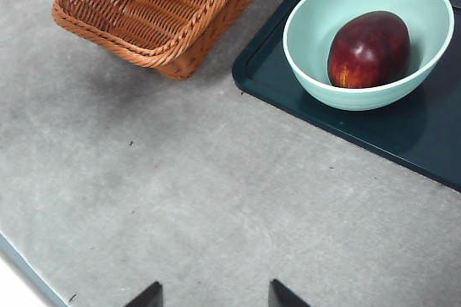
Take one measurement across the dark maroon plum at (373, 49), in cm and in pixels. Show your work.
Physical size ~ 5.8 cm
Edges: (330, 49), (409, 49)
Apparent size = 409 - 330 = 79 px
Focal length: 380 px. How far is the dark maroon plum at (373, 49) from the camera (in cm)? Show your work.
Distance from the camera = focal length * physical size / apparent size = 380 * 5.8 / 79 = 27.9 cm
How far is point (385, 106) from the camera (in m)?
0.32
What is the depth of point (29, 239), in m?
0.38
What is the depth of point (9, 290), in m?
0.36
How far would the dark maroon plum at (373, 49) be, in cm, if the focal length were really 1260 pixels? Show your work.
Distance from the camera = focal length * physical size / apparent size = 1260 * 5.8 / 79 = 92.5 cm
